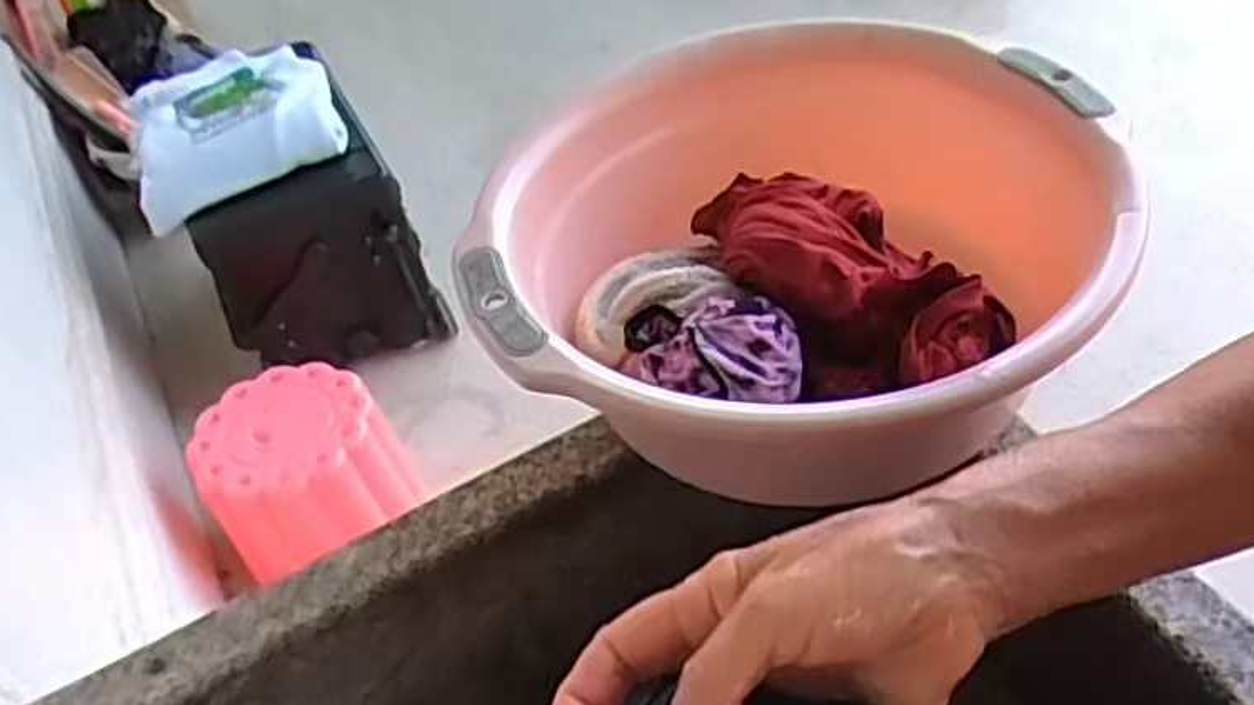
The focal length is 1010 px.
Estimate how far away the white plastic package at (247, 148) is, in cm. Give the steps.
Opposite edges: (136, 169), (329, 80)
Actual size: about 31.6 cm
Size in pixels = sqrt((329 - 136)^2 + (169 - 80)^2) = 213 px
Distance = focal length * actual size / size in pixels = 1010 * 31.6 / 213 = 149.8 cm
